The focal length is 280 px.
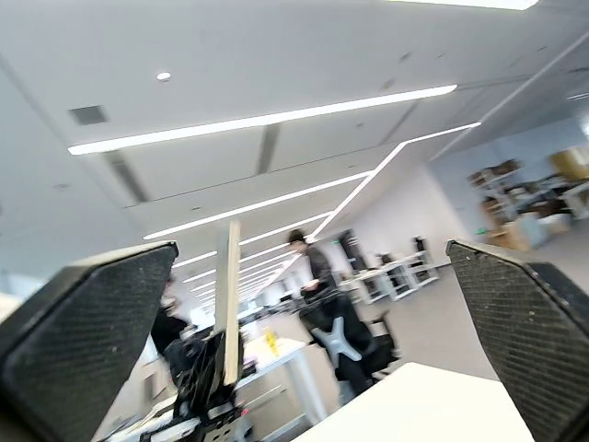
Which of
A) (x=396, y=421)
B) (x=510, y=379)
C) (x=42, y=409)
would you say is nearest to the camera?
(x=42, y=409)

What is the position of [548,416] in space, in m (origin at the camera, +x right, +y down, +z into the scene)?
(0.054, 0.041, 0.061)

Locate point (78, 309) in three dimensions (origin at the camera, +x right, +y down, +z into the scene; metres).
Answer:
(-0.049, 0.016, 0.060)

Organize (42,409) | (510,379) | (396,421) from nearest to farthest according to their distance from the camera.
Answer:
(42,409), (510,379), (396,421)

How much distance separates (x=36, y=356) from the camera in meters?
0.05

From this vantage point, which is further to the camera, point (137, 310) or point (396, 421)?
point (396, 421)

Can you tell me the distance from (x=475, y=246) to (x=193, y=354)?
0.29 meters

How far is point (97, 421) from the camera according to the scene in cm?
6.6

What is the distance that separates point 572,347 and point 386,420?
28.29 inches

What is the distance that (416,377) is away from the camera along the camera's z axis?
0.77 meters

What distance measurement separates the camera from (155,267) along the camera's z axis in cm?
8.6

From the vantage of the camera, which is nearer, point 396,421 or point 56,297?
point 56,297

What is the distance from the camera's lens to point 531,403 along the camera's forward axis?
0.216 ft

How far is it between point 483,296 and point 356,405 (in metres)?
0.82

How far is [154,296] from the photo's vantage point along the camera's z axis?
0.09 metres

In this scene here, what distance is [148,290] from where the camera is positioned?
3.26 inches

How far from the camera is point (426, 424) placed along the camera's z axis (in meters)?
0.56

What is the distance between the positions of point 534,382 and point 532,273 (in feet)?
0.09

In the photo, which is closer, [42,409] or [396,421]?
[42,409]

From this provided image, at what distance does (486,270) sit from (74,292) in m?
0.10

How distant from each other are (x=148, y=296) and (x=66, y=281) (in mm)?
24

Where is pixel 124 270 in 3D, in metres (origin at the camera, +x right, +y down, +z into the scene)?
(-0.047, 0.010, 0.073)

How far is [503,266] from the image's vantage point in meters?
0.07
